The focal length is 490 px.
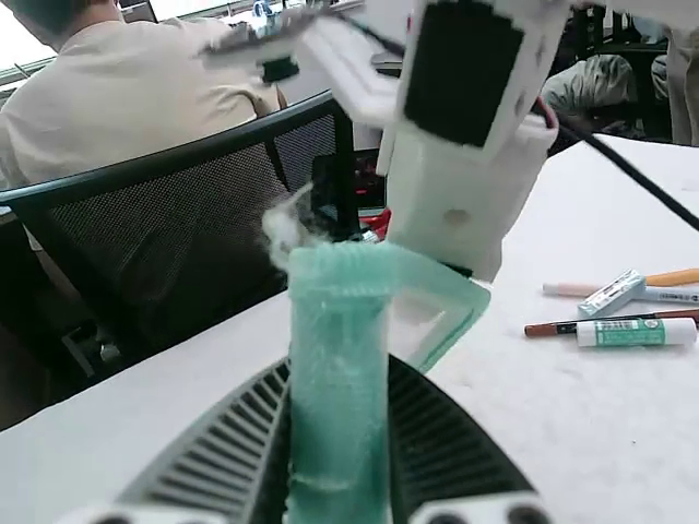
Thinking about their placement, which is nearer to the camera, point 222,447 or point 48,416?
point 222,447

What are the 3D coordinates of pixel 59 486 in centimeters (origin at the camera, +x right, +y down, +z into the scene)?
(-24.3, 18.6, 41.2)

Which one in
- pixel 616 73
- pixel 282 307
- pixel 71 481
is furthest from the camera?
pixel 616 73

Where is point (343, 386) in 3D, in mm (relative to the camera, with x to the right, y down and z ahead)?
(-1, 26, 102)

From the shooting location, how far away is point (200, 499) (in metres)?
0.080

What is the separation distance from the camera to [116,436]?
448mm

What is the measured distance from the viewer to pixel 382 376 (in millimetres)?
106

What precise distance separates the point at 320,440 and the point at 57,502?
40.3cm

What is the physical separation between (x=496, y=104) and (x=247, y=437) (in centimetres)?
10.6

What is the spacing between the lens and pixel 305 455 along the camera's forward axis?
0.107 m

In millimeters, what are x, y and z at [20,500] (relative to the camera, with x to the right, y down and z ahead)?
(-276, 198, 409)

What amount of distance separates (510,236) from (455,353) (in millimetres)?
208

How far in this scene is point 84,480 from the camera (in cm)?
41.1

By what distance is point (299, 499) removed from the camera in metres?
0.108

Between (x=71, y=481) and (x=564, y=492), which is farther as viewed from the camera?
(x=71, y=481)

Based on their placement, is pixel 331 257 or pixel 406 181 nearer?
pixel 331 257

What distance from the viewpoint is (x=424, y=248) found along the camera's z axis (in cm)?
17.3

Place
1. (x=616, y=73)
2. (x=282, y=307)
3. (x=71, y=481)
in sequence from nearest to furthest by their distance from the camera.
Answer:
(x=71, y=481) → (x=282, y=307) → (x=616, y=73)

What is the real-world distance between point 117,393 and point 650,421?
471mm

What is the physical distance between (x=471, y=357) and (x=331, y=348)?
1.143ft

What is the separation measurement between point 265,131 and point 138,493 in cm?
65.2

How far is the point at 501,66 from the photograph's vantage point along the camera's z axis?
13.2cm

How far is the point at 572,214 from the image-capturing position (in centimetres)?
58.9
